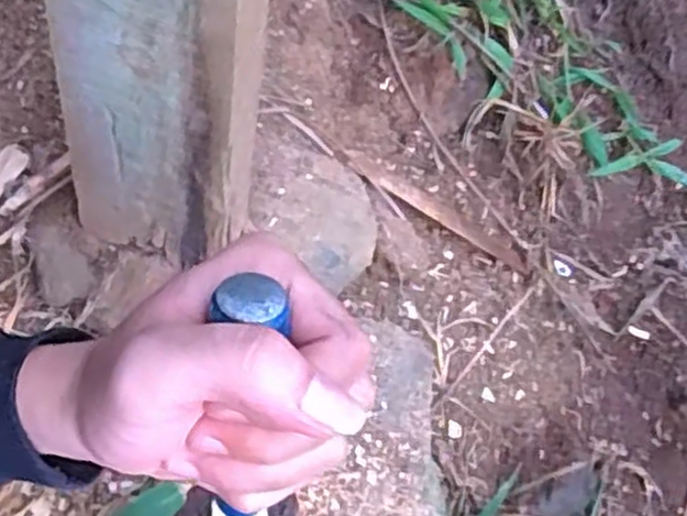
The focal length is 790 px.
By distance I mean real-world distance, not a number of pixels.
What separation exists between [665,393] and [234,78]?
22.45 inches

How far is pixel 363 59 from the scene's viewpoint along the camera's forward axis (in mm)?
702

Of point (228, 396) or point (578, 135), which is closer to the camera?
point (228, 396)

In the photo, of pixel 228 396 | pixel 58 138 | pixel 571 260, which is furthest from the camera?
pixel 571 260

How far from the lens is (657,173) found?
0.835 meters

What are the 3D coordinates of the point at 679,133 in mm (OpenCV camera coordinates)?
(369, -137, 884)

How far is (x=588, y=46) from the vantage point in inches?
32.38

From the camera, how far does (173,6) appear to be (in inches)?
13.46

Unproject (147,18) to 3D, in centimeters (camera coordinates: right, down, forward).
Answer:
(-8.8, -10.8, 35.1)

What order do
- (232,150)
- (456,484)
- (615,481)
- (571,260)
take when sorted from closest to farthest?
1. (232,150)
2. (456,484)
3. (615,481)
4. (571,260)

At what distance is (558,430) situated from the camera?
66.4 cm

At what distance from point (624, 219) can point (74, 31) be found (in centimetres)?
62.3

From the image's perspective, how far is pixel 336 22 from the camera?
68.6 cm

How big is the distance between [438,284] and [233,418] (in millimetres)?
464

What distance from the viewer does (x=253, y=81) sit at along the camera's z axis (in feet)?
1.322

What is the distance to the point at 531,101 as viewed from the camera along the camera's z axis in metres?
0.774

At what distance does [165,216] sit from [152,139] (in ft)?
0.193

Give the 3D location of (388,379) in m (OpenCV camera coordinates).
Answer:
(0.030, 0.082, 0.537)

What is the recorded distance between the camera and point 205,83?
14.60 inches

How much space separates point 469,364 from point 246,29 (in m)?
0.379

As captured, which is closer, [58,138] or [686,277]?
[58,138]

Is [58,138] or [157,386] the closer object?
[157,386]

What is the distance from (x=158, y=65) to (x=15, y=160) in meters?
0.213
